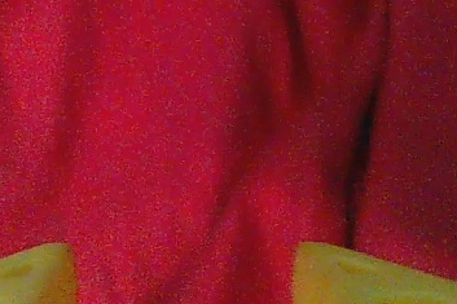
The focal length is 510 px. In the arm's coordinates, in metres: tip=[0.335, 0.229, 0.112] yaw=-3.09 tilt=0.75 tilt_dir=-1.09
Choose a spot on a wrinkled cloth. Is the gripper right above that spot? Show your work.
Wrinkled cloth: pixel (231, 14)
Spot straight below the gripper: (270, 234)
Gap right in the picture ≈ -0.010 m
Gap up in the picture ≈ 0.076 m
Picture right, in the arm's axes = (cos(yaw), sin(yaw)) = (cos(-3.09), sin(-3.09)) = (-0.999, -0.052)
Picture up, in the arm's axes = (-sin(yaw), cos(yaw)) = (0.052, -0.999)
Move = gap right · picture right + gap up · picture up = -0.010 · (-0.999, -0.052) + 0.076 · (0.052, -0.999) = (0.014, -0.075) m
New position = tip + move = (0.335, 0.229) + (0.014, -0.075) = (0.349, 0.154) m
Length of the move = √(0.014² + (-0.075)²) = 0.076 m
Lined up (within 0.02 m)? 0.076 ≥ 0.02, so no
